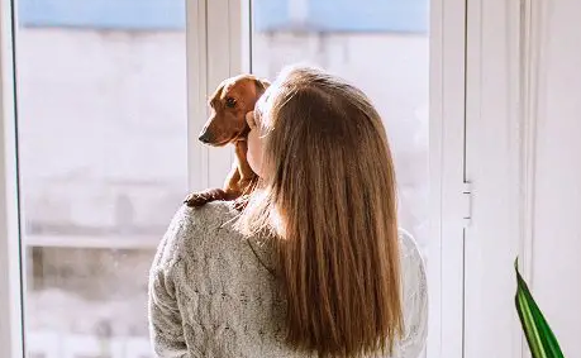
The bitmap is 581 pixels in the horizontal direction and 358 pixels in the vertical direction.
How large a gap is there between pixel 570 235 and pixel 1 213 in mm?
1067

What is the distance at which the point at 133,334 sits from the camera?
1.90 meters

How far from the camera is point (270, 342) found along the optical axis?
1301 mm

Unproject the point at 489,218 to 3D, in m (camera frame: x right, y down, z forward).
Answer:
(0.36, 0.07, 1.74)

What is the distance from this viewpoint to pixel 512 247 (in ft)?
5.66

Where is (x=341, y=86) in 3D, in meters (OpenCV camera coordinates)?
(0.07, -0.12, 1.28)

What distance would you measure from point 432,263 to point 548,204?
237 millimetres

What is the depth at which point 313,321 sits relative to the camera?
1.24 m

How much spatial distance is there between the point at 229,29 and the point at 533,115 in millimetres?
574

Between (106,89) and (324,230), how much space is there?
0.79 m

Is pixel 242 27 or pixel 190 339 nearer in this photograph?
pixel 190 339

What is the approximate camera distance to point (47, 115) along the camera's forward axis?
191cm

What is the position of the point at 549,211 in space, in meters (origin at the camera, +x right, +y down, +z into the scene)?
(0.46, 0.06, 1.70)

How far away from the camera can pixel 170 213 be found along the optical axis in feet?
6.15

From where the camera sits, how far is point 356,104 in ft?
4.17

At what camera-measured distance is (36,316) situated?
6.34 feet

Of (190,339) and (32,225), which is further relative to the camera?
(32,225)

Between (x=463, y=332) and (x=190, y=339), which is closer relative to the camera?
(x=190, y=339)

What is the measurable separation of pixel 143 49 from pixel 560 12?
30.3 inches

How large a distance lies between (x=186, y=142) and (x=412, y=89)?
43 centimetres

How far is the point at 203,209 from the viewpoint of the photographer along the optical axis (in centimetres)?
134
